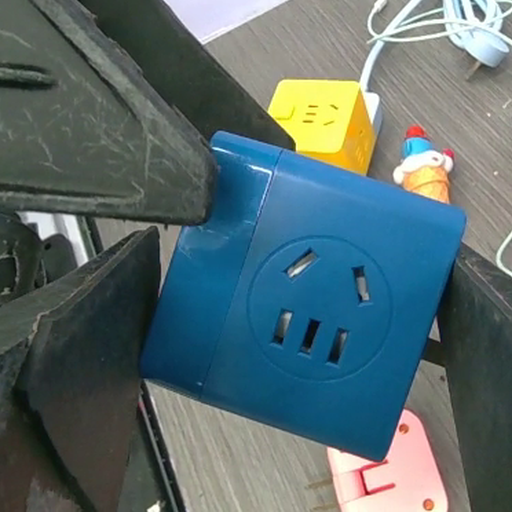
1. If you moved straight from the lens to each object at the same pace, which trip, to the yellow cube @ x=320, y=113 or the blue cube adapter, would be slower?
the yellow cube
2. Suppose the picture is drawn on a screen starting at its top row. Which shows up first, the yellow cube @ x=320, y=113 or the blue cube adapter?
the yellow cube
